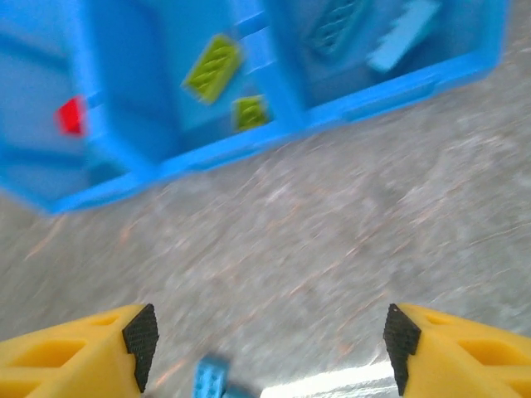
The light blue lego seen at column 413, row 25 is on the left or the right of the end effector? Right, as far as I can tell.
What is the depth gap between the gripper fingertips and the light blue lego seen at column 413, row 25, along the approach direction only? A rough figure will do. Approx. 0.23m.
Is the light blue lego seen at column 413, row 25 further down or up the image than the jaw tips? The light blue lego seen at column 413, row 25 is further up in the image.
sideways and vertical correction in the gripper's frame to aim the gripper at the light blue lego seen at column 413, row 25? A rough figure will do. Move 0.12m to the right and 0.08m up.
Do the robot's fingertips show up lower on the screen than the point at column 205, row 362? No.
